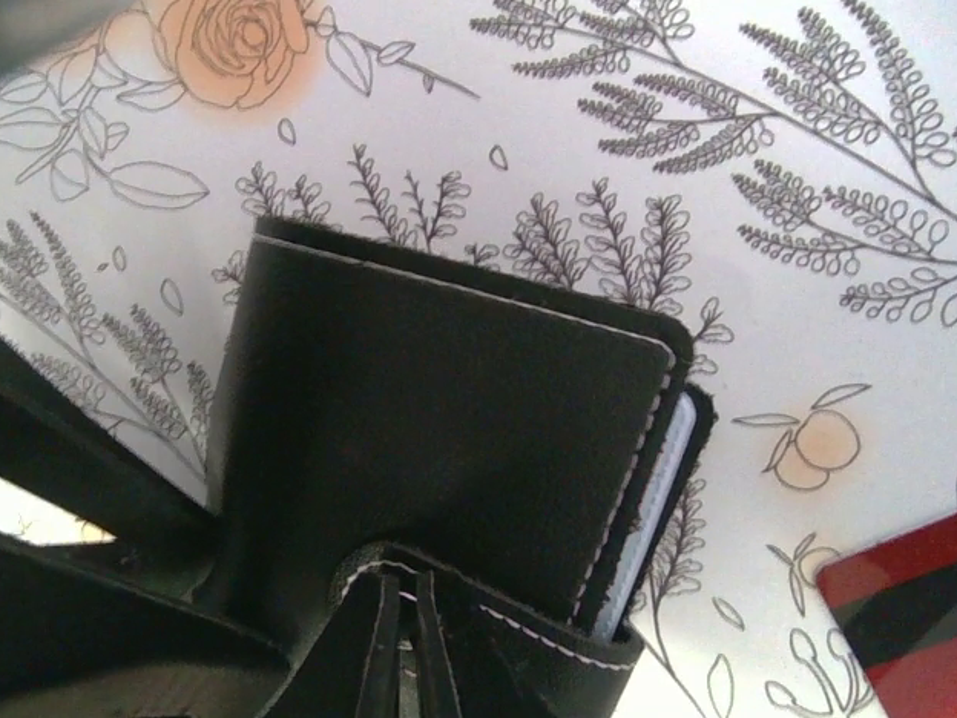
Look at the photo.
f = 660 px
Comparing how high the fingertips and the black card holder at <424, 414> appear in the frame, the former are lower.
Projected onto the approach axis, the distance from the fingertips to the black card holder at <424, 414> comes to 0.5in.
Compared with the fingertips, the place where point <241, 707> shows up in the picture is lower.
